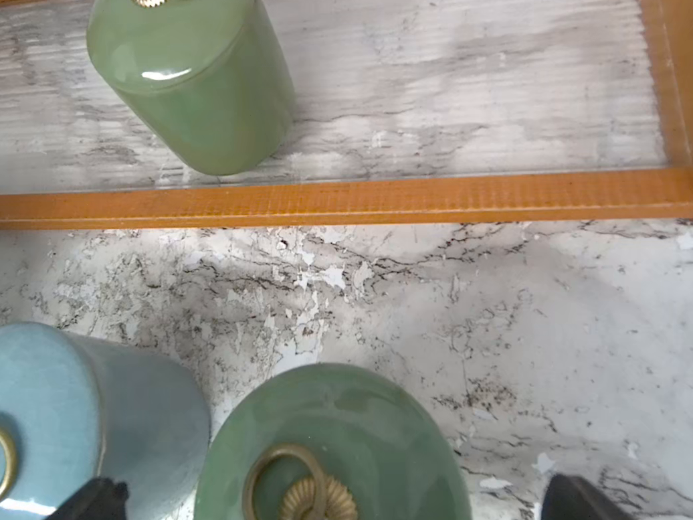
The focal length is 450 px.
**How far does point (16, 155) lie from the point of view of this shot?
1) 16.8 centimeters
2) 28.8 centimeters**
2

**Tell me which of point (475, 495) and point (83, 470) is more distant from the lens.
1) point (83, 470)
2) point (475, 495)**
2

**Give me the depth of point (673, 345).
1) 9.5 centimeters
2) 19.9 centimeters
3) 13.7 centimeters**
2

**So how far away from us is point (444, 170) in this picture?
1) 57.8 centimeters
2) 36.9 centimeters
3) 23.6 centimeters
4) 15.1 centimeters**
3

**Tell me how far into the scene point (616, 156) sits, measured from the camera.
1) 14.7 centimeters
2) 52.5 centimeters
3) 34.3 centimeters
4) 22.4 centimeters**
4

